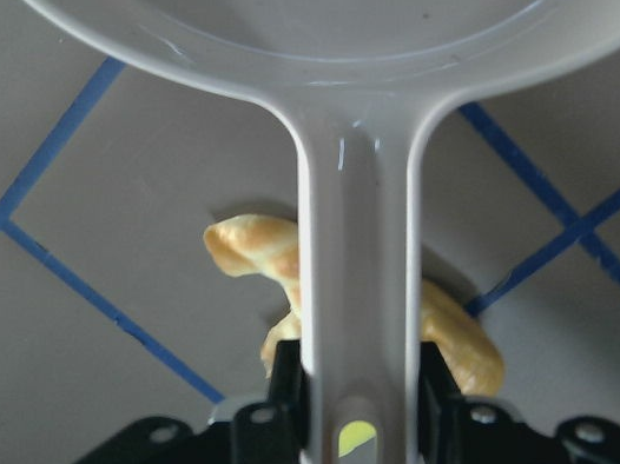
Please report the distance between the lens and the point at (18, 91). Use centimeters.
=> roughly 29 cm
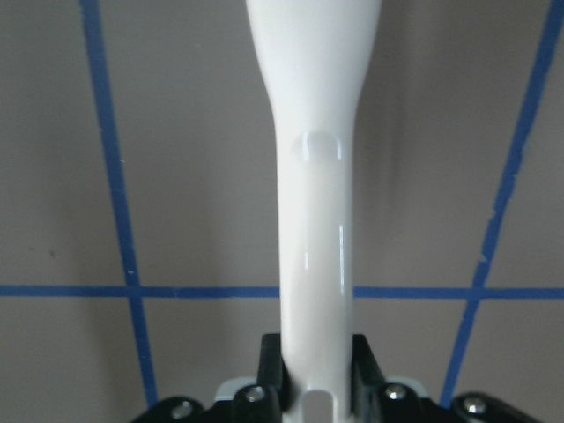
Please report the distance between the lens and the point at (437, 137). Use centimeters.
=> roughly 24 cm
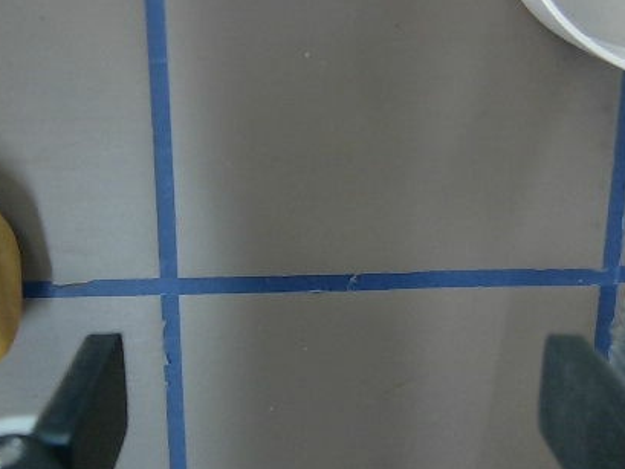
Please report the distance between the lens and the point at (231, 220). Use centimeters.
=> roughly 37 cm
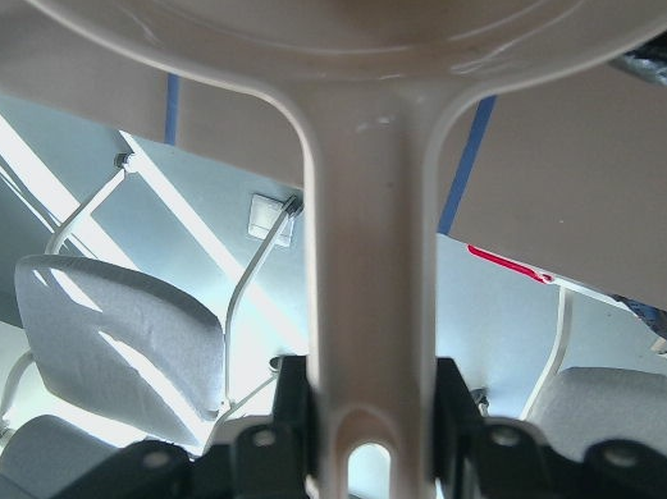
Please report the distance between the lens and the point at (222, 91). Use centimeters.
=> roughly 45 cm
